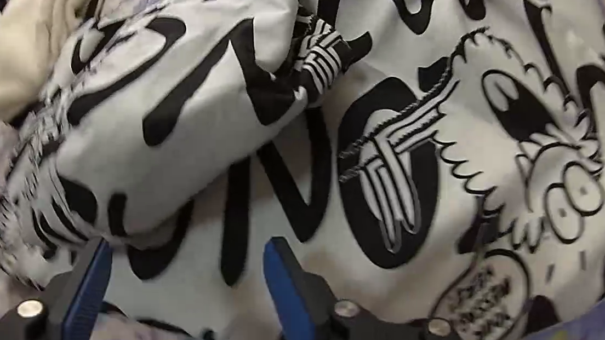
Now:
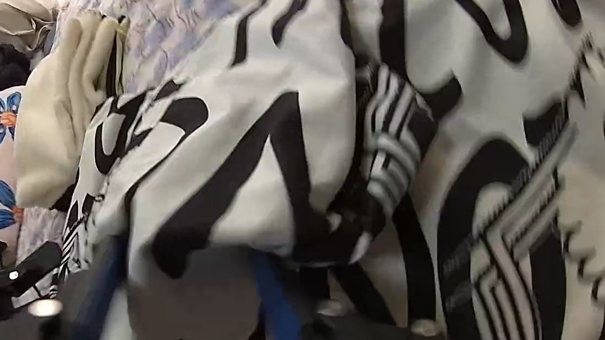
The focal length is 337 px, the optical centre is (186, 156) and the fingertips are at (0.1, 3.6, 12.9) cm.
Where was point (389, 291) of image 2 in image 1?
[296, 166]
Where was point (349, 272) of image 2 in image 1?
[267, 151]
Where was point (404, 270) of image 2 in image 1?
[310, 153]
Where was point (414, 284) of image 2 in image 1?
[316, 162]
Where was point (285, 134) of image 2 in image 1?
[241, 39]
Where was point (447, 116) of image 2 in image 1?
[358, 60]
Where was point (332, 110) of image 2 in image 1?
[276, 25]
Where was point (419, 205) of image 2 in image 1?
[327, 114]
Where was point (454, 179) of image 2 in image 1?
[355, 100]
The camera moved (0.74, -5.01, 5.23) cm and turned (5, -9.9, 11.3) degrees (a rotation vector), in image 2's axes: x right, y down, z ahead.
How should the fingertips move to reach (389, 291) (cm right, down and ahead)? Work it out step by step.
In image 1: (296, 166)
Lens distortion: too large to triangulate
Depth ≈ 11.9 cm
Right of the camera ≈ 8.9 cm
Down from the camera ≈ 5.9 cm
Offset = (right, down, depth) - fingertips = (8.9, 5.9, 11.9) - (0.1, 3.6, 12.9) = (8.8, 2.3, -1.0) cm
Is that point where the fingertips would close? no
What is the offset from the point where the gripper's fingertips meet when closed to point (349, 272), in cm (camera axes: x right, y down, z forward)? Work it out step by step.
In image 1: (267, 151)
Lens distortion: too large to triangulate
Depth ≈ 13.8 cm
Right of the camera ≈ 7.6 cm
Down from the camera ≈ 5.5 cm
Offset = (right, down, depth) - fingertips = (7.6, 5.5, 13.8) - (0.1, 3.6, 12.9) = (7.5, 1.9, 0.9) cm
Is that point where the fingertips would close? no
